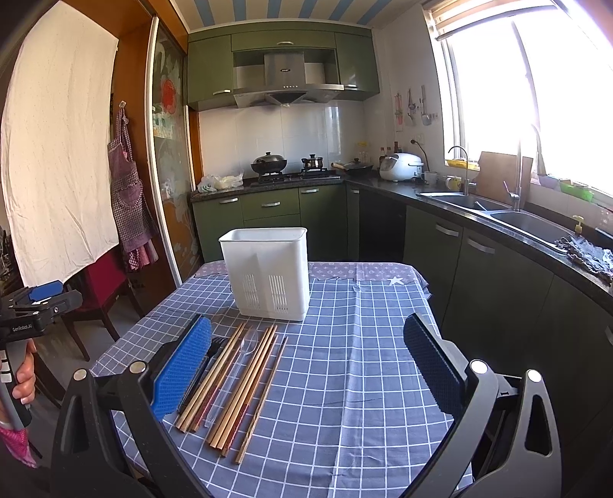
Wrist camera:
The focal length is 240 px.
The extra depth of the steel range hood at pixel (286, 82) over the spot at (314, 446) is 1.48 m.
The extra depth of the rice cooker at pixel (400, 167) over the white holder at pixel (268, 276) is 1.11 m.
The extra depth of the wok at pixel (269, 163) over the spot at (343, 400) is 1.62 m.
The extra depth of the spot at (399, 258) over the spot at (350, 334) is 0.86 m.
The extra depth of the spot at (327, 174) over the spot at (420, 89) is 0.66 m.
